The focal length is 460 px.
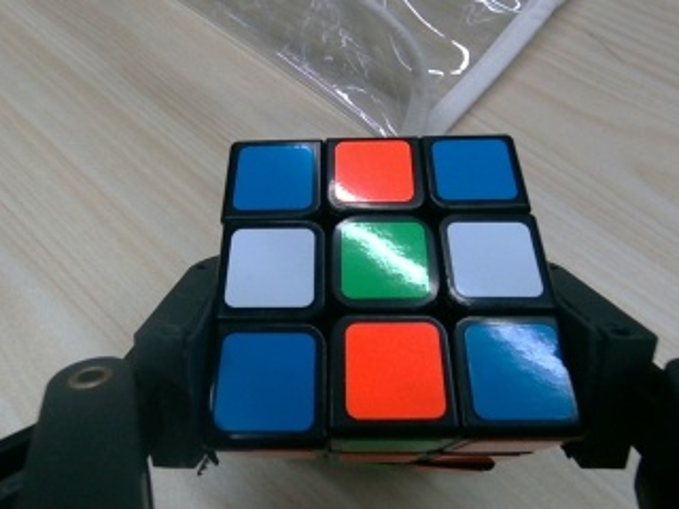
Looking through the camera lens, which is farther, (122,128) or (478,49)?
(478,49)

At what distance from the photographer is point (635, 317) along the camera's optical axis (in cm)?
14.6

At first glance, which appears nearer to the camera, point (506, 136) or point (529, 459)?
point (506, 136)

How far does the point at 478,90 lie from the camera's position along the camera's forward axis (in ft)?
0.603

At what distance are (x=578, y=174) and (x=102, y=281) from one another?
0.170 m

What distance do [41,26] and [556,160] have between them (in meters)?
0.226

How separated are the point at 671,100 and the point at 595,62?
33 millimetres

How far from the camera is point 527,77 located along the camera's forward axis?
191 millimetres

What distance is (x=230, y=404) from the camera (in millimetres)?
63

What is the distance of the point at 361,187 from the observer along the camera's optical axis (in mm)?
77

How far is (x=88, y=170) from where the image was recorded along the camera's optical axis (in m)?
0.167

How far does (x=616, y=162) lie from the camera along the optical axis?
0.173 metres

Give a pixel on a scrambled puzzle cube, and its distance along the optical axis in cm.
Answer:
[382,287], 6.9 cm

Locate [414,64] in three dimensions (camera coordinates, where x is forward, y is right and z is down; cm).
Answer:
(19.3, 3.1, -7.9)

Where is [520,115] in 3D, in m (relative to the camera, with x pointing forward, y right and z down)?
(0.182, 0.071, -0.055)

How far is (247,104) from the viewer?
7.19 inches

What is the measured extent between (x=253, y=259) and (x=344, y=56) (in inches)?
5.88

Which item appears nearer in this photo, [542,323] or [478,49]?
[542,323]
